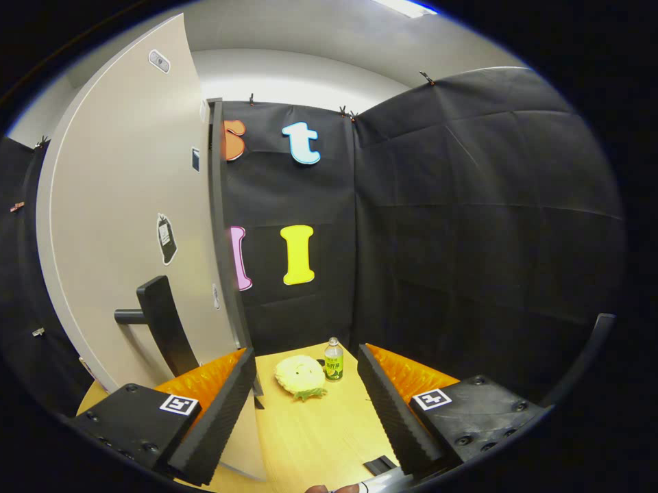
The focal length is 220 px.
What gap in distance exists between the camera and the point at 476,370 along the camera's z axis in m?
0.61

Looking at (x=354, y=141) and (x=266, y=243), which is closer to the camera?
(x=266, y=243)

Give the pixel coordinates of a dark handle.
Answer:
(158,329)

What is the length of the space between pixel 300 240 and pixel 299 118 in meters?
0.74

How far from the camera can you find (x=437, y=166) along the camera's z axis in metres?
0.78

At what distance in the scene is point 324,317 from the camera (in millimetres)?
1103

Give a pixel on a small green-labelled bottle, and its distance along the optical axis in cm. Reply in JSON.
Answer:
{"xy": [334, 359], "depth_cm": 60.4}

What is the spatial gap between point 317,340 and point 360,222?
0.75 m

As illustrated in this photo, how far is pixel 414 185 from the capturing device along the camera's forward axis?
89.2 cm

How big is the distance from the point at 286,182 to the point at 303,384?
36.24 inches

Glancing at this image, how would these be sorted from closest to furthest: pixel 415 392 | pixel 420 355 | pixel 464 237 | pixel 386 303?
pixel 415 392 → pixel 464 237 → pixel 420 355 → pixel 386 303

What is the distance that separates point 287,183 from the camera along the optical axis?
97.5 centimetres

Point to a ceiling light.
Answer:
(405, 7)

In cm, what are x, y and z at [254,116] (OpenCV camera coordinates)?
(-33.7, -73.5, 87.1)

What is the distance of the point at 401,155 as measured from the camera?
921mm

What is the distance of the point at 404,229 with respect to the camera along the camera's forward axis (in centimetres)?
95.9

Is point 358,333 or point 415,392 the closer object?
point 415,392

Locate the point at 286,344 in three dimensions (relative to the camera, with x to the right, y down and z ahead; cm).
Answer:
(-20.1, 55.7, 100.5)

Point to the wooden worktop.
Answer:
(312, 438)

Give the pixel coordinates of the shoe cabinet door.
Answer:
[134, 226]

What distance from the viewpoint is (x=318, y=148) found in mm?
1047

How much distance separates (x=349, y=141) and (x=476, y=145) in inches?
28.54

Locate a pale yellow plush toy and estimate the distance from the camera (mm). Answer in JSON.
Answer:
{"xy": [300, 376], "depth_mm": 566}
